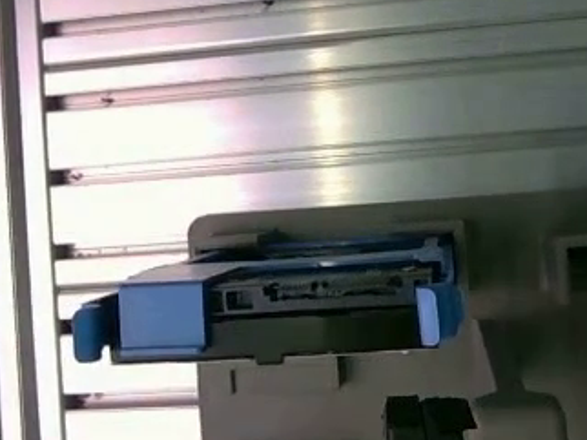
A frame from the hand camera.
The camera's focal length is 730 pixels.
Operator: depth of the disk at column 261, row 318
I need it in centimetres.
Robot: around 22.3 cm
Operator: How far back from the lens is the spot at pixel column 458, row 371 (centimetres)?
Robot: around 35.8 cm
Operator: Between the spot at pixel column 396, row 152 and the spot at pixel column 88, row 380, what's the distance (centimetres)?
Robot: around 20.4 cm
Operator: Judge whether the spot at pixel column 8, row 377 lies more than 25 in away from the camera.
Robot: no
